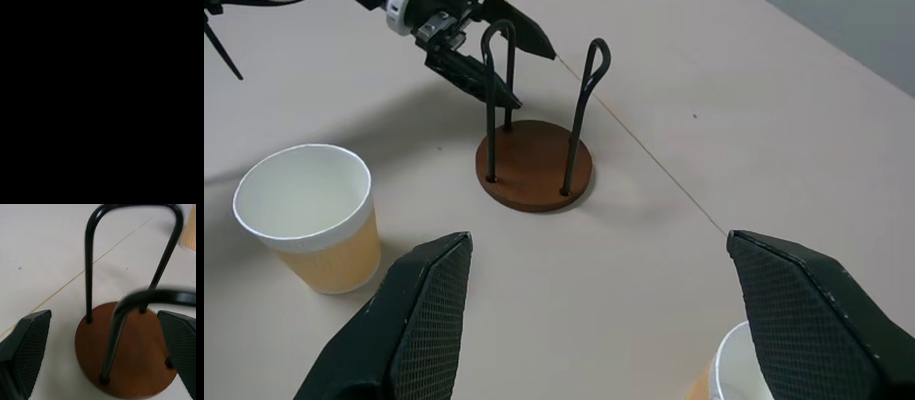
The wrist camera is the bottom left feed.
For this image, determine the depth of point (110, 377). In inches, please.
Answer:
5.6 inches
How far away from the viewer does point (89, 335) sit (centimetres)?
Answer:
17.0 centimetres
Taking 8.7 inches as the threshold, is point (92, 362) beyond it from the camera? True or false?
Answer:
false
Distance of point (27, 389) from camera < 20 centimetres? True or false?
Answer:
true
